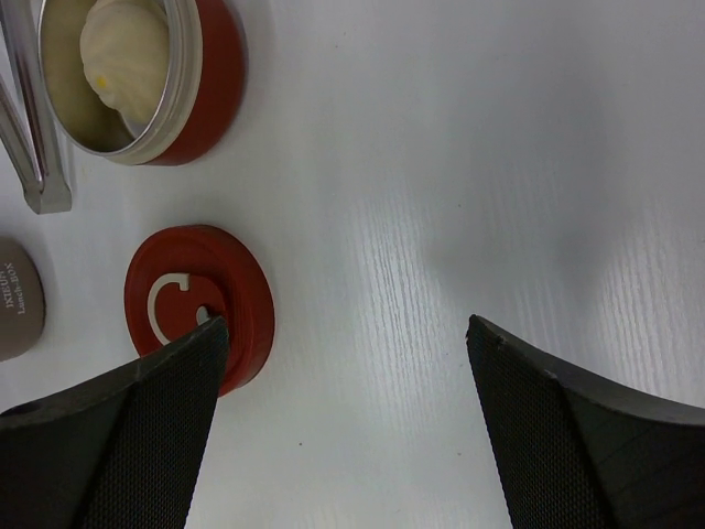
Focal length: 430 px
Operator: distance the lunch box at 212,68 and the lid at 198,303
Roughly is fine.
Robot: 14 cm.
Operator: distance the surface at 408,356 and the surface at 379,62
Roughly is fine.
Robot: 15 cm.
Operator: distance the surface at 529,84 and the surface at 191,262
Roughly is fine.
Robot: 22 cm.
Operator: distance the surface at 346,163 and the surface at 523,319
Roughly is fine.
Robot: 12 cm.
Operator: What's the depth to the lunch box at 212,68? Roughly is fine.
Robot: 22 cm.
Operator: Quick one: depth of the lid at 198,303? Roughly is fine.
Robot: 27 cm.
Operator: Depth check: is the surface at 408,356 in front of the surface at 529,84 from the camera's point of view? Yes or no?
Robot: No.
